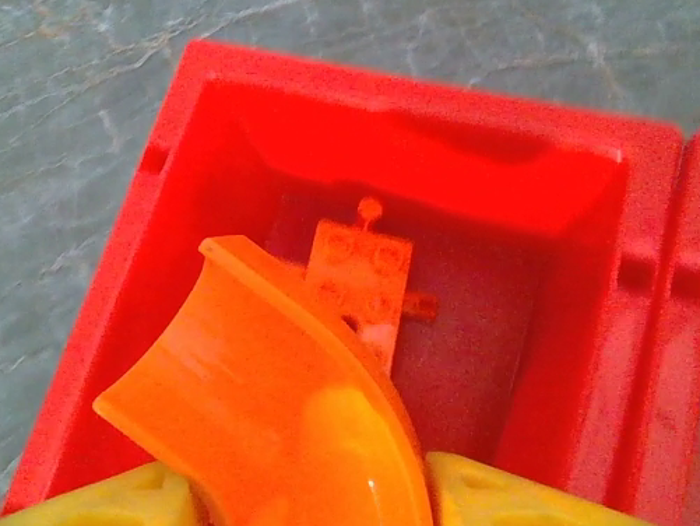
the spot at [73, 518] camera depth:
67 millimetres
the end container @ [215, 84] camera depth:
138 millimetres
the spot at [567, 462] camera depth:
107 millimetres
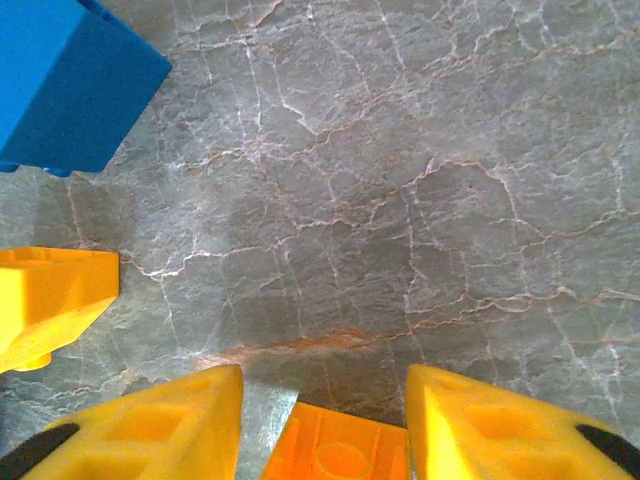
the orange lego @ [345, 453] camera depth:
87 millimetres
the spot at [511, 252] camera depth:
96 millimetres
the blue lego @ [64, 84] camera depth:
84 millimetres
